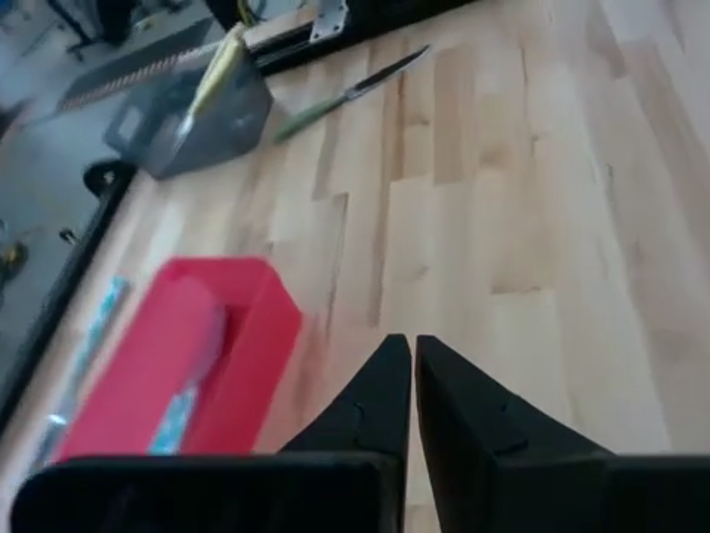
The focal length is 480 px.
Report the depth value at the grey bin @ [224, 131]. Answer in mm. A rough figure will do.
=> 579
Does the gap between the lens and the spot at pixel [228, 452] exceed 800 mm? True or false?
=> False.
How far is the spot at pixel [592, 310] from where the picture was taken? Answer in mm. A rough figure will do.
=> 310
Looking at this photo, would you say the spot at pixel [448, 221] is nearer to the camera than the spot at pixel [521, 314]? True or false?
=> False.
I want to know how far the spot at pixel [37, 70] is from the camera. Answer in mm. A rough figure will do.
=> 4839
Check: the spot at pixel [448, 419] nearer than 30 mm to camera? True or false?
=> False.
Checking: how far is the spot at pixel [21, 320] from my camera right now? Answer in mm. A rough figure will do.
=> 2345
dist the spot at pixel [228, 452] to the grey bin @ [224, 131]? Answer in mm. A rough figure will do.
=> 387
